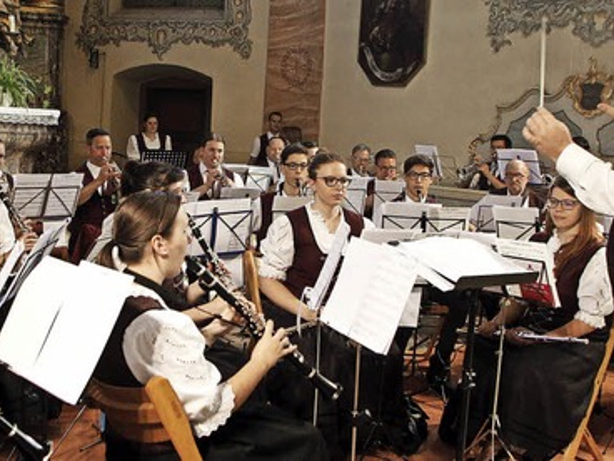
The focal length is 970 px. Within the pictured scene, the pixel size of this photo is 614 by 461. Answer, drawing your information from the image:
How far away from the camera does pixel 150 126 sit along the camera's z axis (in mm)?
11526

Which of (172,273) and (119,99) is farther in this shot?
(119,99)

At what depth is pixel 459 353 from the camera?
6.47 metres

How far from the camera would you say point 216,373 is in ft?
9.20

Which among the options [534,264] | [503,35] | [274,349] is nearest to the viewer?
[274,349]

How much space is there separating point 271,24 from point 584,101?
437cm

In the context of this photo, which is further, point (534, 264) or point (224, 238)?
point (224, 238)

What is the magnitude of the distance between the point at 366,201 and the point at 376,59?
5.07m

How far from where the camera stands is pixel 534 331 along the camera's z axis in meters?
4.36

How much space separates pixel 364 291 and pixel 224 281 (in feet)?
1.73

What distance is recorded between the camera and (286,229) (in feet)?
15.6

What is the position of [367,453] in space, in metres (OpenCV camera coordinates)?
(0.28, 1.04, 4.55)

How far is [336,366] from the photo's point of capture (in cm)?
429

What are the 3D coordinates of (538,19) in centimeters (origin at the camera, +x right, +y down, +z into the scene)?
(249, -228, 1071)

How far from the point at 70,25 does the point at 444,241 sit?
11422mm

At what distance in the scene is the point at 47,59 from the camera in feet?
45.1

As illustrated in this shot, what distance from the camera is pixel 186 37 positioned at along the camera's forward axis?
1354cm

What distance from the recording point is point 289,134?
12572 mm

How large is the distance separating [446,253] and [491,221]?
305cm

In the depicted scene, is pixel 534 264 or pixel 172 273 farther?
pixel 534 264

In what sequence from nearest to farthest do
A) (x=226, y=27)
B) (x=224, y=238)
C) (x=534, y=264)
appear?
(x=534, y=264) < (x=224, y=238) < (x=226, y=27)

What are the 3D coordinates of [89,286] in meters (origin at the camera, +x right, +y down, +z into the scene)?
(-0.54, 0.14, 2.37)

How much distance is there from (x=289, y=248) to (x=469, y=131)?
6.97m
